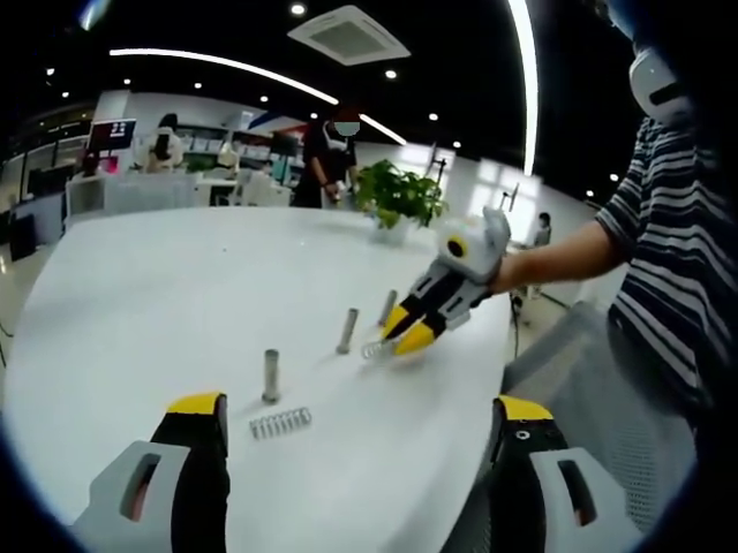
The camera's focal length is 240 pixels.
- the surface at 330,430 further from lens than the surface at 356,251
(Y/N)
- N
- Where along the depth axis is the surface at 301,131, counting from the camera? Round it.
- Depth: 454 cm.
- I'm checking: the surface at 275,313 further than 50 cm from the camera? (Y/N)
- N
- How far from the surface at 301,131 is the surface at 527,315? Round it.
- ~561 cm
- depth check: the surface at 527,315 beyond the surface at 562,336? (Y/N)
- Y
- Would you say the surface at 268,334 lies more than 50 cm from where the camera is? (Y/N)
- N
